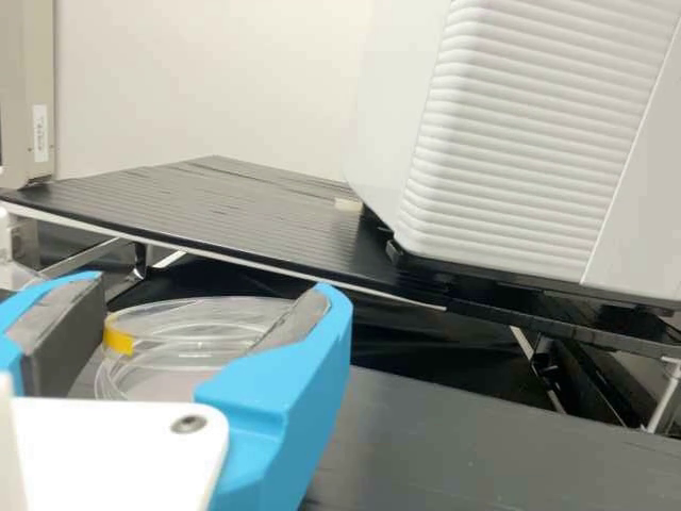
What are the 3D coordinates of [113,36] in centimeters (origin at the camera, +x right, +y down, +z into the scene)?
(-44.1, -42.5, 94.0)

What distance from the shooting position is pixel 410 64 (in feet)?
1.232

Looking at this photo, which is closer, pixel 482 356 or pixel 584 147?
pixel 584 147

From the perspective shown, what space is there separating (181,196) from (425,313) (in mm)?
416

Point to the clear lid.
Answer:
(213, 317)

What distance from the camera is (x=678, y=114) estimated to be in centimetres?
29.5

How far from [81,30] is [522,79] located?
3.148 ft

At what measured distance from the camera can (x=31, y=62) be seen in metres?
0.462

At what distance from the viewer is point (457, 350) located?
67.2 cm

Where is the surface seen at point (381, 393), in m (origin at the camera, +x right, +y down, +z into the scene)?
(0.022, 0.074, 0.258)

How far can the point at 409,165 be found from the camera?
335mm

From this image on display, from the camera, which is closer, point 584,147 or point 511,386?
point 584,147

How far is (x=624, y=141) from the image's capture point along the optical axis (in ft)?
0.982

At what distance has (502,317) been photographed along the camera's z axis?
0.384m

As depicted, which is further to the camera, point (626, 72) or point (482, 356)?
point (482, 356)

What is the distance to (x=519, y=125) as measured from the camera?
0.295 m

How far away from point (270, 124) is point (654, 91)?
755 mm

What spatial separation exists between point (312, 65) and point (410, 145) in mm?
643
